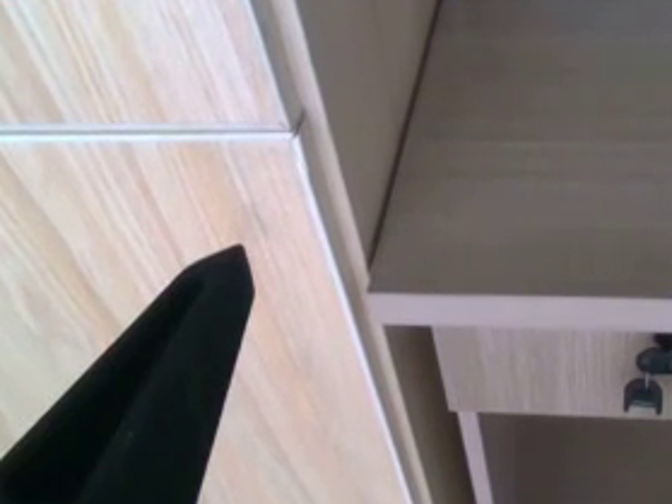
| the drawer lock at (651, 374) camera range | 45.0 cm |
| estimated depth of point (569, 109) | 53.5 cm |
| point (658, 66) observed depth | 54.7 cm |
